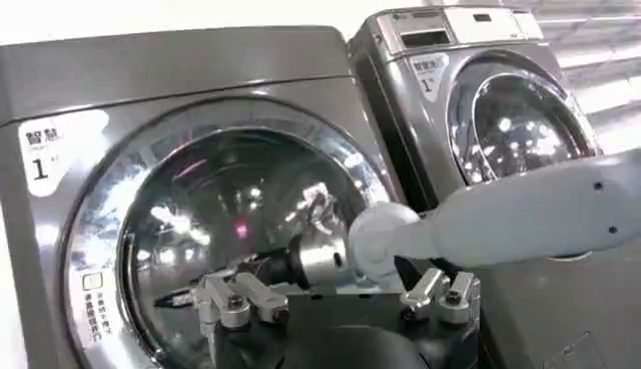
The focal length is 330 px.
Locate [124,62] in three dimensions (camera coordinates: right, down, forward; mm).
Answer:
(-337, -212, 570)

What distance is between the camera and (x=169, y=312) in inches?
20.20

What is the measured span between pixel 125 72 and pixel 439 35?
781mm

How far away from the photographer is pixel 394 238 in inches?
14.33

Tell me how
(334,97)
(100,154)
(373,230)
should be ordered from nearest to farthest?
(373,230)
(100,154)
(334,97)

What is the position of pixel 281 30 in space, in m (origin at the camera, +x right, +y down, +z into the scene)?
(-0.080, -0.337, 0.720)

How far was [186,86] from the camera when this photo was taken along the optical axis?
59.6 centimetres

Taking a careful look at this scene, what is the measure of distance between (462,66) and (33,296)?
40.42 inches

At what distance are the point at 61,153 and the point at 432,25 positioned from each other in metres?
0.909

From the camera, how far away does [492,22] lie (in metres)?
1.014

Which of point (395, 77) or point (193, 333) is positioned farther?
point (395, 77)

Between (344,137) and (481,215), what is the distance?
1.289 ft

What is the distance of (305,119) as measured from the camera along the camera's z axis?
650 mm

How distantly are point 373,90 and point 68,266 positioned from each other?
0.722 m

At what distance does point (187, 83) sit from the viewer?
59.8cm

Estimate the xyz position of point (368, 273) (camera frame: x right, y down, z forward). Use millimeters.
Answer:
(57, 101, 379)

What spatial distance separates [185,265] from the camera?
54.0 centimetres

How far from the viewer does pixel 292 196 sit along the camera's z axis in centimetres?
63.3

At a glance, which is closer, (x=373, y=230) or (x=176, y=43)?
(x=373, y=230)

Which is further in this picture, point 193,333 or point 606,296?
point 606,296

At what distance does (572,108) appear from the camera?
1027mm

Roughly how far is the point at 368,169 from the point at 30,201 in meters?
0.559

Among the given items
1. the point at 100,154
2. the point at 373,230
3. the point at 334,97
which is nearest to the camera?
the point at 373,230
